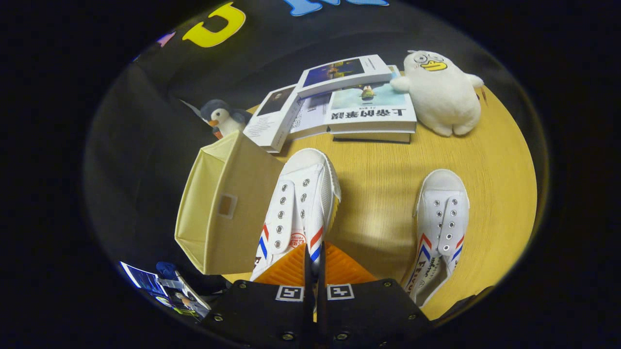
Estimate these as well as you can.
**Question:** Kindly provide the distance between the small penguin plush near [222, 118] and the pale yellow fabric storage box near [220, 206]. Measure in cm.
**Answer:** 39.5 cm

**Question:** Kindly provide the distance between pixel [357, 68] and pixel [233, 232]. Measure in cm.
**Answer:** 48.0 cm

**Question:** Kindly provide the distance between pixel [395, 166] and pixel [242, 218]. Measure in cm.
**Answer:** 29.0 cm

**Question:** Kindly provide the distance between pixel [377, 98] and pixel [238, 250]. Measure in cm.
**Answer:** 40.8 cm

**Question:** Depth of the small penguin plush near [222, 118] from the viewer, in cm?
**Answer:** 42.0 cm

